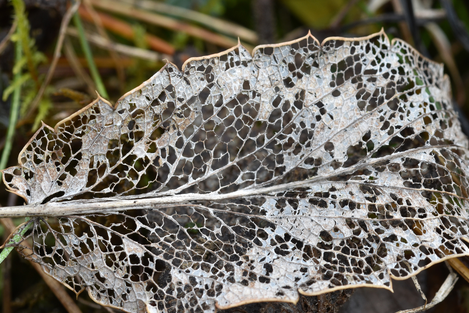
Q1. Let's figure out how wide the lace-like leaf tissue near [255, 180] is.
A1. 3.3 cm

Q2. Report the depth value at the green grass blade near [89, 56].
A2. 8.2 cm

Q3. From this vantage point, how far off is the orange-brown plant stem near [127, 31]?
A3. 9.3 cm

